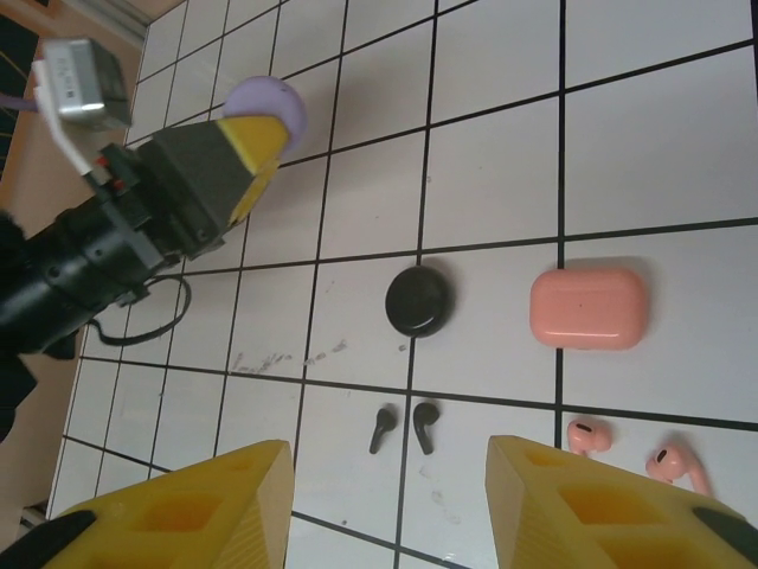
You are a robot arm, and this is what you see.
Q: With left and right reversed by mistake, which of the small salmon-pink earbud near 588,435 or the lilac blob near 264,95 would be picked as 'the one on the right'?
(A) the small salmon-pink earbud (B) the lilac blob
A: (B)
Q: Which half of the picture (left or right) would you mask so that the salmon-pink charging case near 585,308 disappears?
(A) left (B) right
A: (B)
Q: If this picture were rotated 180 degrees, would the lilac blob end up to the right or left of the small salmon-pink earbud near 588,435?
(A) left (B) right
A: (B)
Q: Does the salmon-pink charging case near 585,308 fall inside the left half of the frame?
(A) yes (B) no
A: (B)
